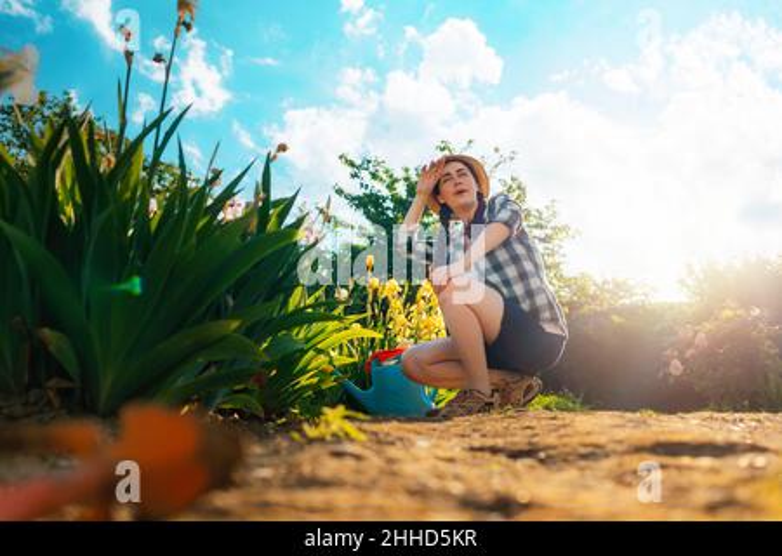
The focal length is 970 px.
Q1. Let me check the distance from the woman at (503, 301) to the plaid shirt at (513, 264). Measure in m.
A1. 0.14

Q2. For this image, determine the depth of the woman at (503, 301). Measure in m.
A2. 3.44

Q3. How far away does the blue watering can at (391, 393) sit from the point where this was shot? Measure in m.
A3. 3.64

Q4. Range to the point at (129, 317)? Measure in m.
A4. 2.30

